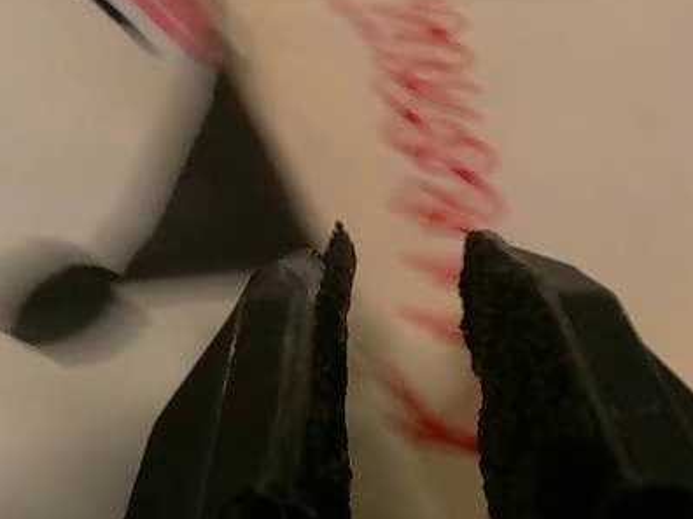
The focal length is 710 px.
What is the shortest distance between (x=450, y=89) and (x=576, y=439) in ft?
0.403

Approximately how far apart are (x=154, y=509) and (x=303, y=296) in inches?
1.03

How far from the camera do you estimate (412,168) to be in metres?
0.157

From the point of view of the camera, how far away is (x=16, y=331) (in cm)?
11.3

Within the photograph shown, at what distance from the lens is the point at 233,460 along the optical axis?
6.2 centimetres

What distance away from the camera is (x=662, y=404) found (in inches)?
2.57

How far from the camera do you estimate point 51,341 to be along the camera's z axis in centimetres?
11.2

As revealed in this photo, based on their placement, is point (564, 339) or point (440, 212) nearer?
point (564, 339)

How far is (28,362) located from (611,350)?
0.084 m

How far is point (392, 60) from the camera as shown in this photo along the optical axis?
6.88 inches

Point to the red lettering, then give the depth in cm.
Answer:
(431,126), 16.5 cm

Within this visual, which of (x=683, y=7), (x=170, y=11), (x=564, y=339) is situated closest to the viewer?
(x=564, y=339)

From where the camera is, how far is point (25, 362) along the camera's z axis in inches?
4.24

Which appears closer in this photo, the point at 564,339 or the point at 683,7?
the point at 564,339

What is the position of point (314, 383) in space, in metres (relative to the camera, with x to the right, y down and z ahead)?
(-0.003, 0.012, 0.071)

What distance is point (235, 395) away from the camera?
0.221 feet

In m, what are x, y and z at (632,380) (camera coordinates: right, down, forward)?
(0.027, 0.011, 0.067)

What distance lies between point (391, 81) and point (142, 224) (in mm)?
77
